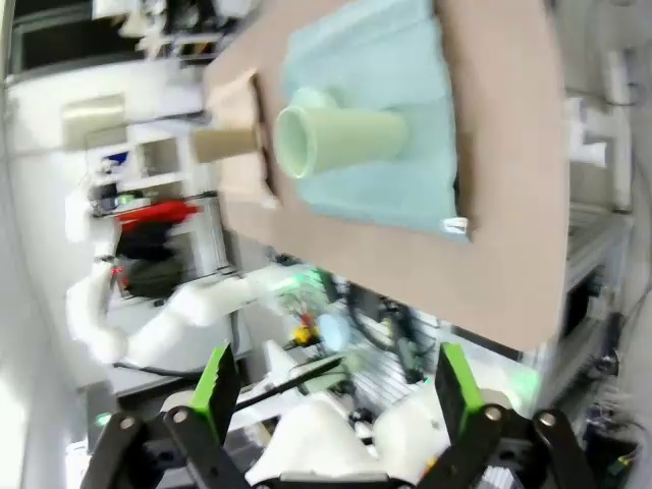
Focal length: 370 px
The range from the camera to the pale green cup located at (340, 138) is 42 centimetres.
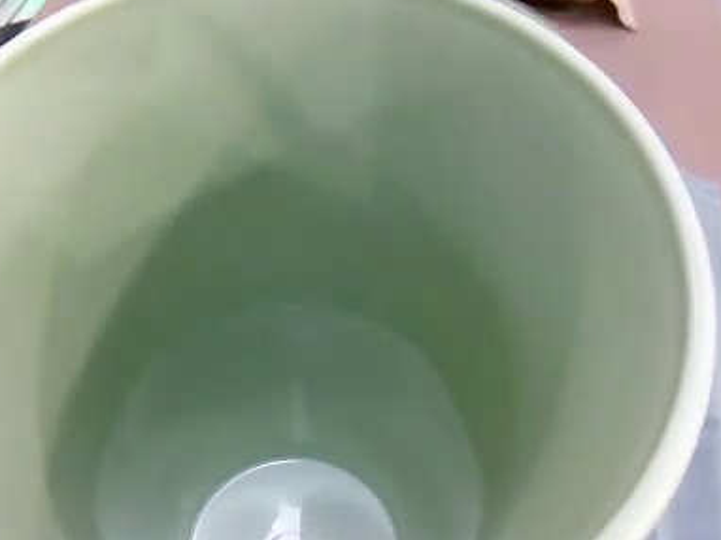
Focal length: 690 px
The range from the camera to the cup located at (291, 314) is 15 centimetres.
